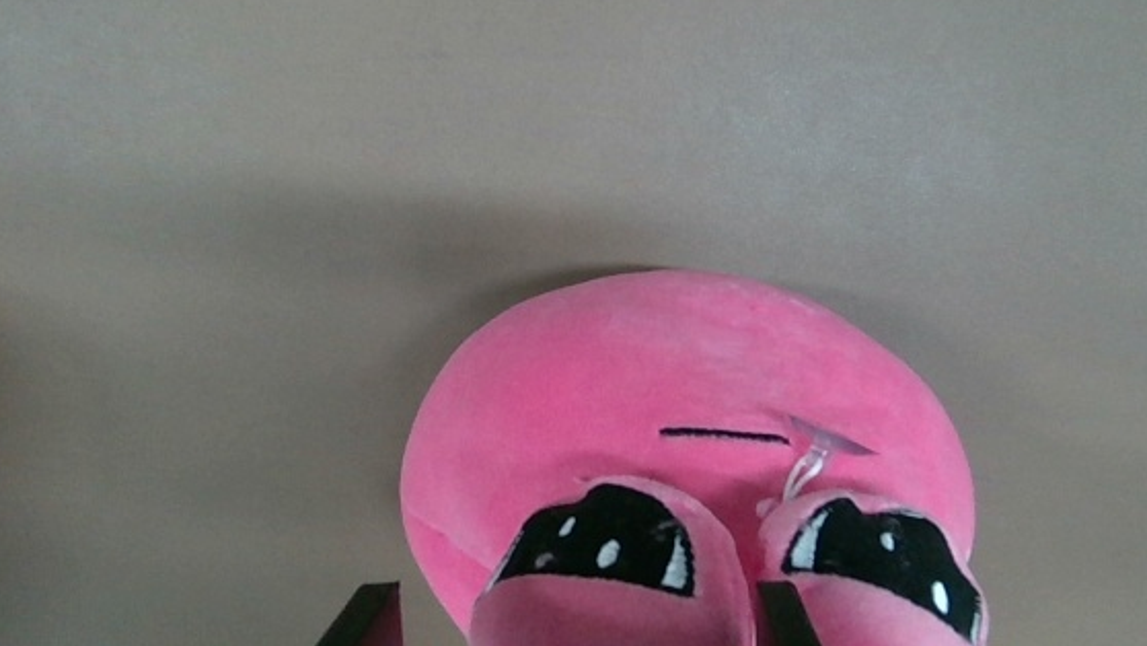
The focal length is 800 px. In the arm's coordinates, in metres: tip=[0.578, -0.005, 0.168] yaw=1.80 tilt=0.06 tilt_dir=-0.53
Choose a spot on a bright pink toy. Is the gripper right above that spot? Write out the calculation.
Bright pink toy: at (650, 443)
Spot straight below the gripper: (577, 611)
Offset right in the picture ≈ 0.015 m
Offset up in the picture ≈ 0.021 m
Picture right, in the arm's axes = (cos(yaw), sin(yaw)) = (cos(1.80), sin(1.80)) = (-0.227, 0.974)
Picture up, in the arm's axes = (-sin(yaw), cos(yaw)) = (-0.974, -0.227)
Move = offset right × picture right + offset up × picture up = 0.015 × (-0.227, 0.974) + 0.021 × (-0.974, -0.227) = (-0.024, 0.010) m
New position = tip + move = (0.578, -0.005) + (-0.024, 0.010) = (0.554, 0.005) m
Distance to move = √((-0.024)² + 0.010²) = 0.026 m
Lined up (within 0.02 m)? 0.026 ≥ 0.02, so no
